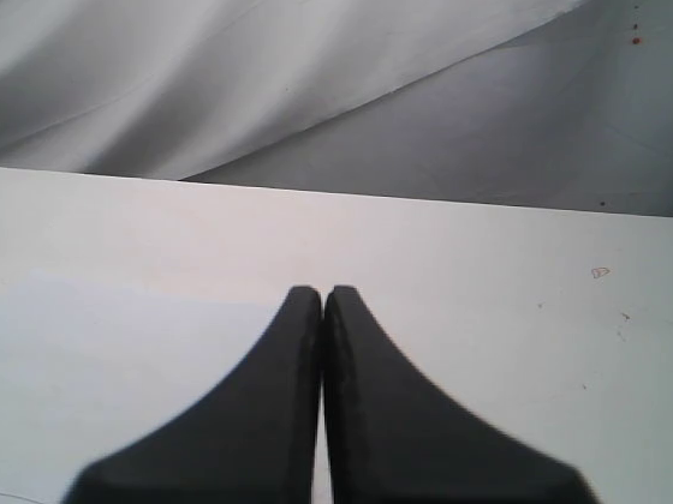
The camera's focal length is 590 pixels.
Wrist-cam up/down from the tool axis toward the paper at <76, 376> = down
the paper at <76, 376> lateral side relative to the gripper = left
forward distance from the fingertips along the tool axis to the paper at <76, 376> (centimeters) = 27.6
